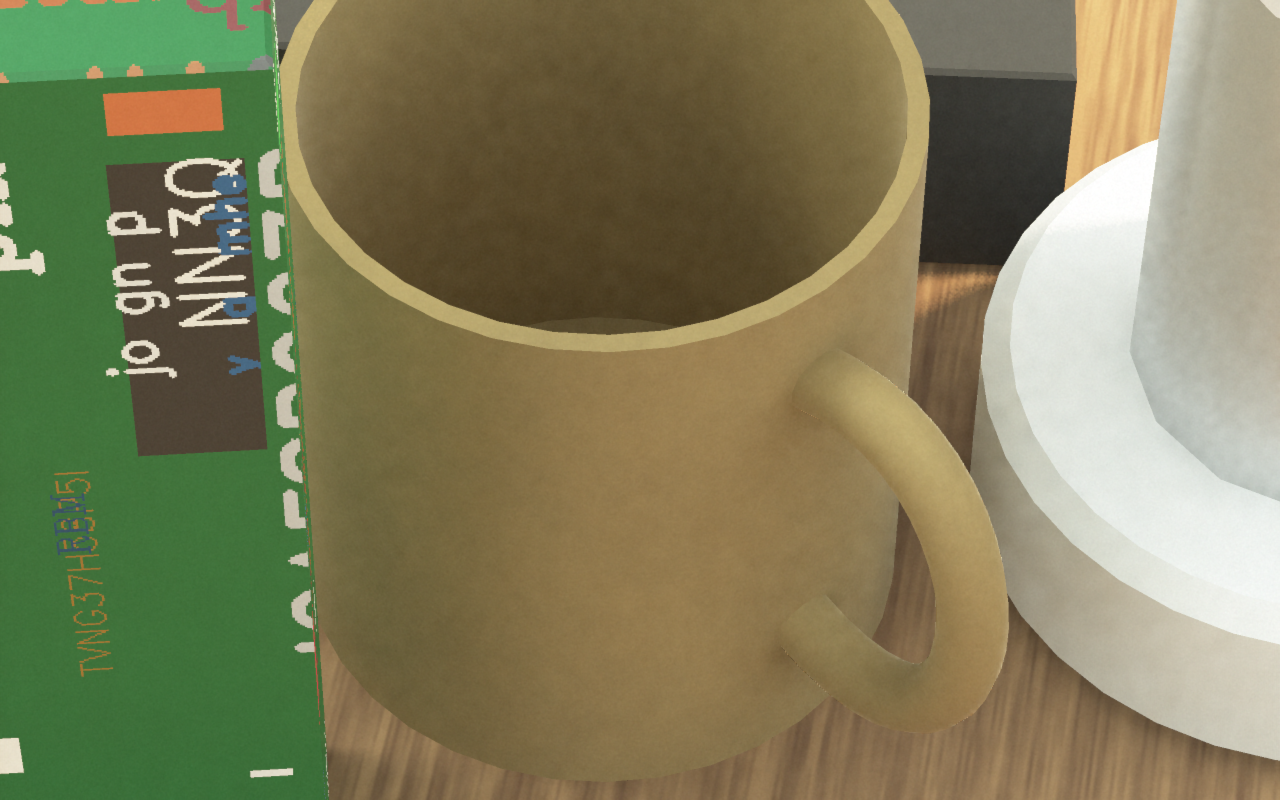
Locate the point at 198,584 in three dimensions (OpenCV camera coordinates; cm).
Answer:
(-5.6, 2.4, 60.5)

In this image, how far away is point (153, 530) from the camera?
0.596 m

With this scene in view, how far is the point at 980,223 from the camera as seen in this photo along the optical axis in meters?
0.751

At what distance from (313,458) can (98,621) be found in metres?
0.076

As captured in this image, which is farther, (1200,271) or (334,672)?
(334,672)

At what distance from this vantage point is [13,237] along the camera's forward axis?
55.3cm

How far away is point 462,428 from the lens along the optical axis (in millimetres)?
638

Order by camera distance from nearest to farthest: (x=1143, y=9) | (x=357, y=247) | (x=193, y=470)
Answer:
(x=193, y=470) → (x=357, y=247) → (x=1143, y=9)

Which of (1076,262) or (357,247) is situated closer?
(357,247)

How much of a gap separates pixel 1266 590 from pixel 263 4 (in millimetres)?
201

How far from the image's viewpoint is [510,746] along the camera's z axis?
0.690 m

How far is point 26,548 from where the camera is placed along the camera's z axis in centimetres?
59.7

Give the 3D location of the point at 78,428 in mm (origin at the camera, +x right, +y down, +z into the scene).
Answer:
(-69, 3, 580)

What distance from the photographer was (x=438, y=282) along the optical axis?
727mm

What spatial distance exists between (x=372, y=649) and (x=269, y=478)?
107mm

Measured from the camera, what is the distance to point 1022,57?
72.8cm

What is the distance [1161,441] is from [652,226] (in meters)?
0.090
